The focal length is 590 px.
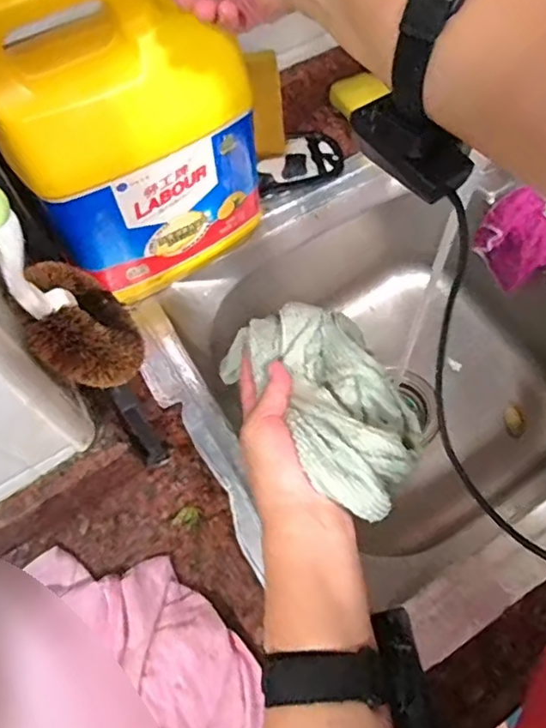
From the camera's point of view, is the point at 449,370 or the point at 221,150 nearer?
the point at 221,150

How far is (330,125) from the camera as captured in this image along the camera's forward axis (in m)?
0.692

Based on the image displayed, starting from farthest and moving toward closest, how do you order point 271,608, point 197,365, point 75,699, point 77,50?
1. point 197,365
2. point 75,699
3. point 77,50
4. point 271,608

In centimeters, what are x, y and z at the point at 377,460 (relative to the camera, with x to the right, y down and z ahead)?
(6.6, 5.9, 37.5)

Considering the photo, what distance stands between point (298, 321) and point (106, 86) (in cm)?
21.3

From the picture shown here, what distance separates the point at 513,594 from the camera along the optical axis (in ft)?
1.556

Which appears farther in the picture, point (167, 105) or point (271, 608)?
point (167, 105)

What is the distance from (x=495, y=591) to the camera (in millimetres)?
479

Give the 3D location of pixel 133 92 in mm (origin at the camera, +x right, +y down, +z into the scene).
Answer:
(-97, -192, 402)

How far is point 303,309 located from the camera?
457mm

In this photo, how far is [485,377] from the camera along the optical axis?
2.470 feet

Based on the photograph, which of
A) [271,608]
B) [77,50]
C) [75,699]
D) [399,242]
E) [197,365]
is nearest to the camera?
[271,608]

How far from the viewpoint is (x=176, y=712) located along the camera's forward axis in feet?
1.414

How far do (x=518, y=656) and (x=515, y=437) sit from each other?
1.052 feet

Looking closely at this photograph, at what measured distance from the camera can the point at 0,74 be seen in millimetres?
373

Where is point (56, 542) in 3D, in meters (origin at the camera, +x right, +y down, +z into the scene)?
(-0.176, 0.143, 0.504)

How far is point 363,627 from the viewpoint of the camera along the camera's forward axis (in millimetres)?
344

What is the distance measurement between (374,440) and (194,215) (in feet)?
0.860

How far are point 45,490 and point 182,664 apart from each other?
158 millimetres

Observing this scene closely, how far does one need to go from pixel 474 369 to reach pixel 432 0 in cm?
57.3

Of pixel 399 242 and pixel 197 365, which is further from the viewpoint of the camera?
pixel 399 242

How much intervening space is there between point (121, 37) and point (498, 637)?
51.4 centimetres

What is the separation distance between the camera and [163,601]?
464mm
